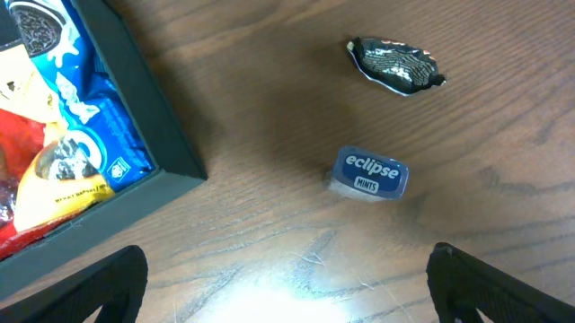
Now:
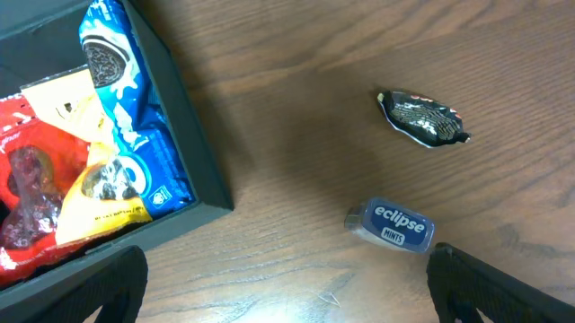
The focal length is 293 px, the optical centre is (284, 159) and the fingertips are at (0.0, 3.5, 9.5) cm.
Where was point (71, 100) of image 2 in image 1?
[14, 79]
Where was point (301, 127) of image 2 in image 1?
[270, 87]
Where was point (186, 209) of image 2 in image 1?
[146, 179]
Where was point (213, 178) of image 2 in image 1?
[180, 148]
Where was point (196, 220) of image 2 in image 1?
[164, 192]
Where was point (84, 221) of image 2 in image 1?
[44, 204]
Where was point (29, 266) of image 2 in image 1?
out of view
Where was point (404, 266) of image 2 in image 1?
[386, 219]
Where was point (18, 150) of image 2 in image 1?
out of view
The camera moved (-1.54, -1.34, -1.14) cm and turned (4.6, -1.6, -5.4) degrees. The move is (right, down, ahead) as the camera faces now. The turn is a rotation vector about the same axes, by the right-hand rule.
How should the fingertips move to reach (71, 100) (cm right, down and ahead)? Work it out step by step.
Same point in image 1: (14, 79)
Lens distortion: small
Without the rotation = (14, 79) rotated by (-4.6, 1.6, 5.4) degrees = (41, 82)
Shift in x = 41 - 71 = -30 px
Pixels from centre = 41 - 284 = -243 px
Depth = (focal length * move right - pixels from centre * move ahead) / shift = (293 * (-1.54) - (-243) * (-1.14)) / (-30) = (-451.22 - 277.02) / (-30) = -728.24 / (-30) = 24.3 cm
Right of the camera ~ -18.0 cm
Down from the camera ~ -5.0 cm
Offset = (right, down, depth) - fingertips = (-18.0, -5.0, 24.3) - (0.0, 3.5, 9.5) = (-18.0, -8.5, 14.8) cm
If I closed now, would that point be between the fingertips? no
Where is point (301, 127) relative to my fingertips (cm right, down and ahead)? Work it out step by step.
Same point in image 1: (270, 87)
Lens distortion: small
Without the rotation = (270, 87) rotated by (-4.6, 1.6, 5.4) degrees = (284, 111)
Shift in x = 284 - 301 = -17 px
Pixels from centre = 284 - 284 = 0 px
Depth = (focal length * move right - pixels from centre * move ahead) / shift = (293 * (-1.54) - 0 * (-1.14)) / (-17) = (-451.22 - 0) / (-17) = -451.22 / (-17) = 26.5 cm
Right of the camera = (x - centre x) * depth / focal length = (301 - 284) * 26.5 / 293 = 1.5 cm
Down from the camera = (y - centre y) * depth / focal length = (127 - 159) * 26.5 / 293 = -2.9 cm
Offset = (right, down, depth) - fingertips = (1.5, -2.9, 26.5) - (0.0, 3.5, 9.5) = (1.5, -6.4, 17.0) cm
If I closed now, would that point be between the fingertips? no
